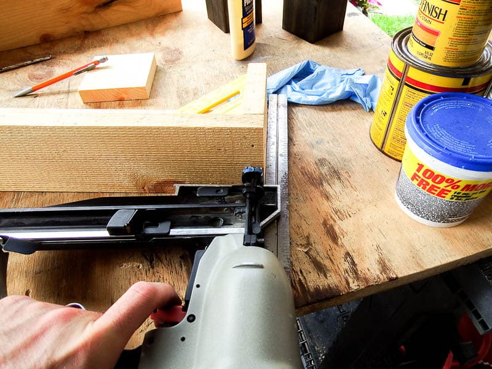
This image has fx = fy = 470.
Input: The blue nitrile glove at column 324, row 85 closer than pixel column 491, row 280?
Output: no
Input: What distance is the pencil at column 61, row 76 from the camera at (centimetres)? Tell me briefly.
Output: About 62.7 cm from the camera.
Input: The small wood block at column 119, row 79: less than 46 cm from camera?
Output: no
